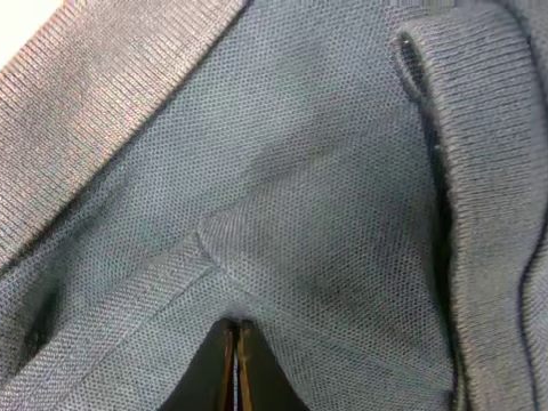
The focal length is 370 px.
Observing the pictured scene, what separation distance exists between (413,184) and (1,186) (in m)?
0.098

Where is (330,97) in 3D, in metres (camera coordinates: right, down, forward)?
(0.014, -0.027, 0.096)

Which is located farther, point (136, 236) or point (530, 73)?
point (136, 236)

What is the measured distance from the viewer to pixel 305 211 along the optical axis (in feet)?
0.305

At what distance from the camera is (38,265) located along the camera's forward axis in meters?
0.086

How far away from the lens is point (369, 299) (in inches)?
3.66

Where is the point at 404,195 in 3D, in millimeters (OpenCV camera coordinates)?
(31, -2, 91)

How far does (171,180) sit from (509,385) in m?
0.103

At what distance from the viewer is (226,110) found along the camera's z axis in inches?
3.82

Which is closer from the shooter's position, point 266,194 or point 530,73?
point 530,73

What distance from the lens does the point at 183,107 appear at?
9.5 centimetres

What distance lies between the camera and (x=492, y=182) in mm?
79

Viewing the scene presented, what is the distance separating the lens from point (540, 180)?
79mm

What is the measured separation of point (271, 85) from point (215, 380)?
71mm

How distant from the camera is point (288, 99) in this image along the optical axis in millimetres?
97
